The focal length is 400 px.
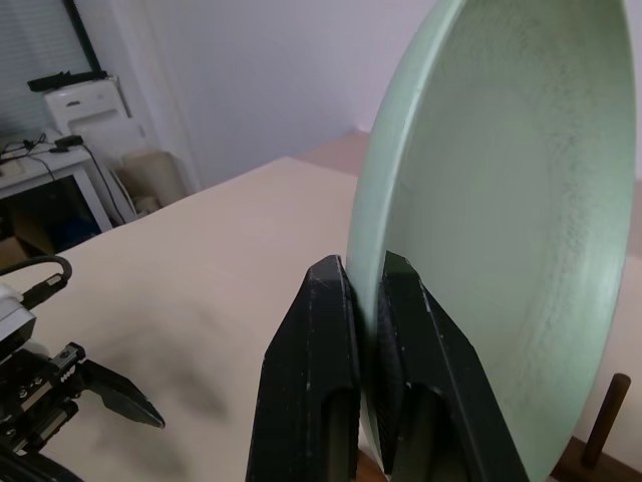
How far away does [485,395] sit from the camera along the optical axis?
60 millimetres

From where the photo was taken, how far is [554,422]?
17.1 cm

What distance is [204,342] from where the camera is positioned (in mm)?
392

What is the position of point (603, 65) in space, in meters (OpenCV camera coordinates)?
(0.113, -0.069, 0.154)

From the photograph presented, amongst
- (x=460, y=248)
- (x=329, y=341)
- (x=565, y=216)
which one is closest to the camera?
(x=329, y=341)

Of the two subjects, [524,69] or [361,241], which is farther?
[524,69]

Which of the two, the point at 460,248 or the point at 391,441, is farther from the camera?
the point at 460,248

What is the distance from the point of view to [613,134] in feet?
0.56

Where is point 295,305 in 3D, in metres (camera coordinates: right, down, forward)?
(-0.004, 0.012, 0.071)

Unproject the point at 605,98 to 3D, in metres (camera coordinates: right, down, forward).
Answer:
(0.121, -0.059, 0.163)

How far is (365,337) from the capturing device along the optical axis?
0.07 m

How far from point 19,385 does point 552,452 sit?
0.28m

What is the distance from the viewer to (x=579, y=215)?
0.19 m

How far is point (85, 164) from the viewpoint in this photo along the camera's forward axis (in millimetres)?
1304

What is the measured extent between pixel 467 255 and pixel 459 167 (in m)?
0.03

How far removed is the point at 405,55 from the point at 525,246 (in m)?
0.13

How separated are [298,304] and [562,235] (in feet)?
0.56

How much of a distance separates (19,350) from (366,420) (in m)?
0.25

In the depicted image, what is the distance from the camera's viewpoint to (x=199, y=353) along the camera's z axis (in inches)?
14.97

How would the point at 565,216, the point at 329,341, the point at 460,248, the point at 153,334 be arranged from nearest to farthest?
the point at 329,341, the point at 460,248, the point at 565,216, the point at 153,334

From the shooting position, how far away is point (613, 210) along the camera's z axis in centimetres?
18.6

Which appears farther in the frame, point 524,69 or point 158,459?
point 158,459
